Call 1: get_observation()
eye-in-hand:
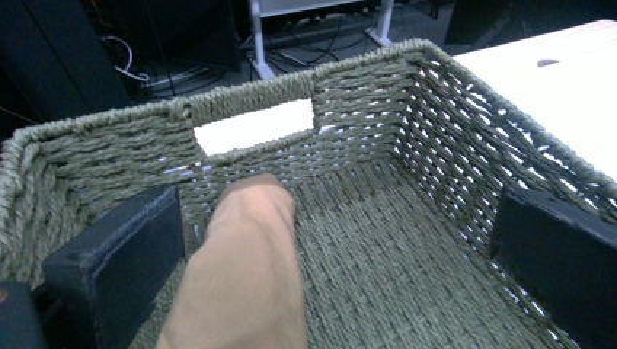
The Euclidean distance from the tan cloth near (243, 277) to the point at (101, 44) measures 1138 mm.
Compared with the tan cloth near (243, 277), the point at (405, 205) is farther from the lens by 101 mm.
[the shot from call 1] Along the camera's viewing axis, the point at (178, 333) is 154 mm out.
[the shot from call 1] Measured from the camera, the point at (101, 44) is 997 mm away.
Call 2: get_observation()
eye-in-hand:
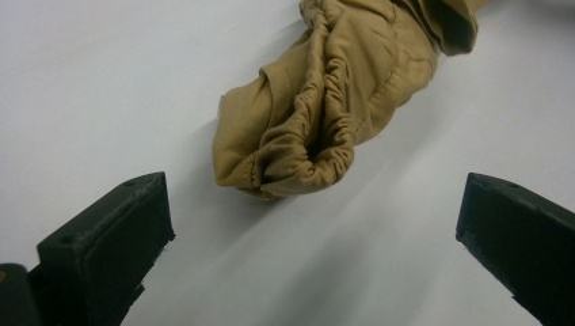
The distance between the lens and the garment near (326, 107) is 97 mm.
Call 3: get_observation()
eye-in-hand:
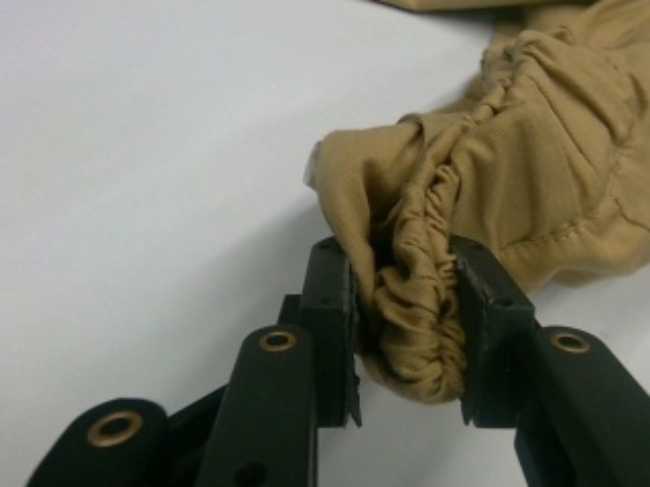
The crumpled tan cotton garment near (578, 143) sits 98 mm from the camera.
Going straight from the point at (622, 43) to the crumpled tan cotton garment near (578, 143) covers 95 mm.
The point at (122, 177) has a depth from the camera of 172 mm.
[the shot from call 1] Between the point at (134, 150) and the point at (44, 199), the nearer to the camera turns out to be the point at (44, 199).
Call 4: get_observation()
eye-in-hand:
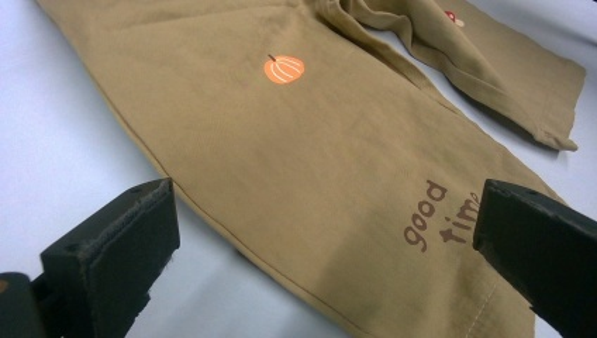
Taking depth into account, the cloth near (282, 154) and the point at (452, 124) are 106 mm apart.
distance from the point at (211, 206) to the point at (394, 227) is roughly 87 mm
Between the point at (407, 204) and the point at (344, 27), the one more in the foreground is the point at (407, 204).
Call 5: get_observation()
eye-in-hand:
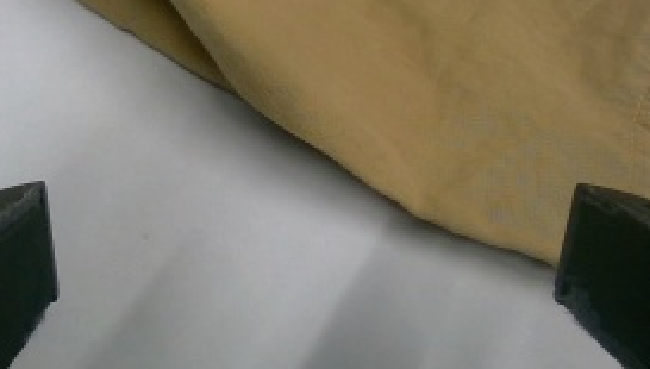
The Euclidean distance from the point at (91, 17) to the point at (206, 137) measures 58 mm.
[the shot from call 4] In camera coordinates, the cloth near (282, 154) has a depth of 160 mm.
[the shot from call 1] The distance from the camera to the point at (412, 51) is 226 mm.
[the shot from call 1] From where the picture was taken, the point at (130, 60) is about 1250 mm away.
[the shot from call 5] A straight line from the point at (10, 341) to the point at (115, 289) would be 50 mm long.
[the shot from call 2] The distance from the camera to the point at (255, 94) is 103 mm.
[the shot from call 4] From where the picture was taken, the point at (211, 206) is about 135 mm away.
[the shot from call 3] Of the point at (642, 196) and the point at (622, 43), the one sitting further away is the point at (622, 43).
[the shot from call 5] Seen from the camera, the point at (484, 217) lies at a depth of 151 mm.
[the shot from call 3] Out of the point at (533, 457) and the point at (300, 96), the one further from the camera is the point at (300, 96).
